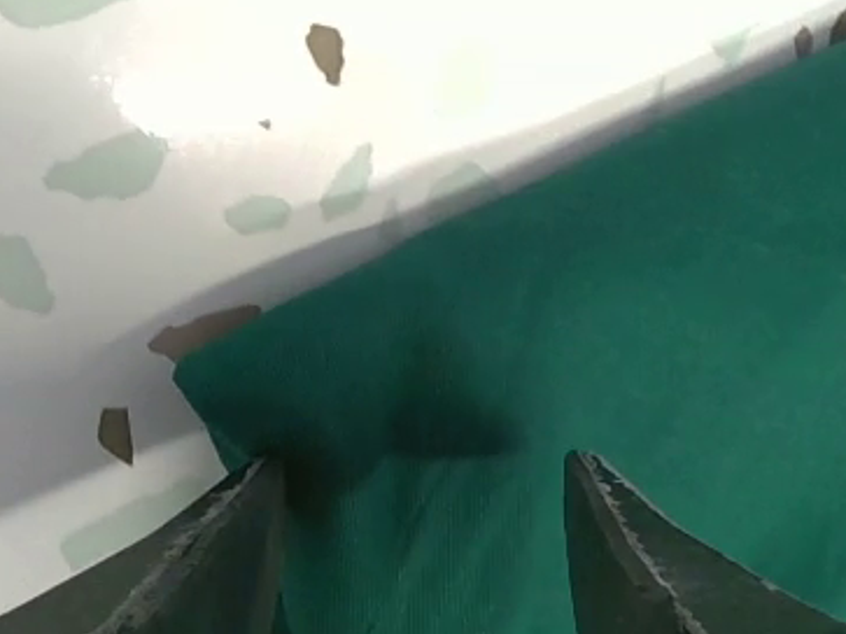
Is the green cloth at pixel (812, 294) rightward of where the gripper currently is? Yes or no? Yes.
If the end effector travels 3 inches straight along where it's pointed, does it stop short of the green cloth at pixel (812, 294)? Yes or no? No.
